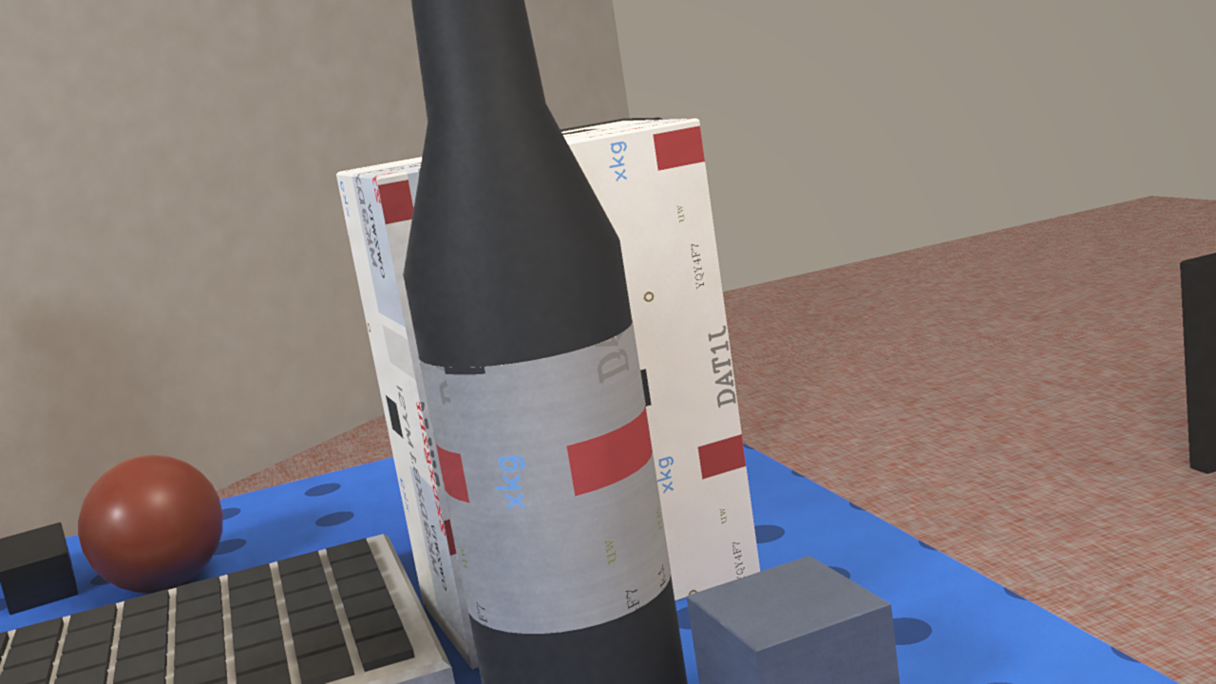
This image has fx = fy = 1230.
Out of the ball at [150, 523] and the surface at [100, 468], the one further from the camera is the surface at [100, 468].
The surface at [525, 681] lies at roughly 0.34m from the camera.
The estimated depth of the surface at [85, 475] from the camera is 3.26m.
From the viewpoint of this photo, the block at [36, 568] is 0.51m away.
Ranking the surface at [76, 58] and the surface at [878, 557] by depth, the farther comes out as the surface at [76, 58].
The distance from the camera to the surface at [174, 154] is 3.48m.
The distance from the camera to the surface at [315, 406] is 3.91m.
